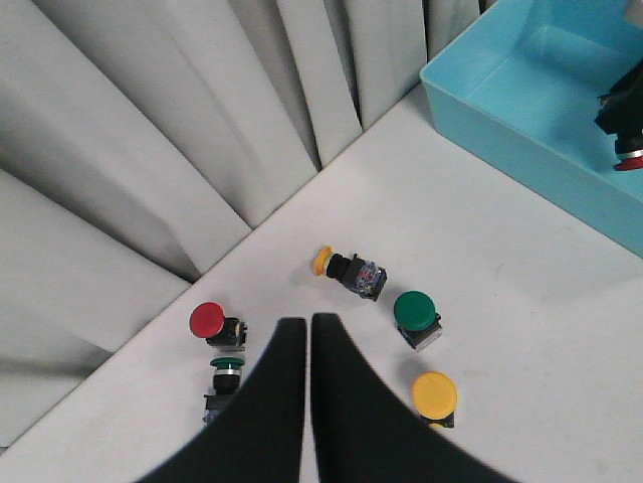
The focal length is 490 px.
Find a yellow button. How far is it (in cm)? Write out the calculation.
Location: (434, 391)
Edges: (412, 395), (456, 395)
Size in pixels = 456 - 412 = 44 px
True size ~ 3.7 cm
Depth = focal length * true size / size in pixels = 490 * 3.7 / 44 = 41.2 cm
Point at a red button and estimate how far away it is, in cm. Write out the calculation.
Location: (206, 319)
Edges: (206, 302), (206, 337)
Size in pixels = 337 - 302 = 35 px
True size ~ 3.7 cm
Depth = focal length * true size / size in pixels = 490 * 3.7 / 35 = 51.8 cm
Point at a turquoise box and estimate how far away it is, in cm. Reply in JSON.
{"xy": [514, 86], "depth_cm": 63.7}
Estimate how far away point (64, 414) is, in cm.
59.9
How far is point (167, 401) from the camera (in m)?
0.571
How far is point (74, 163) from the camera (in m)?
0.416
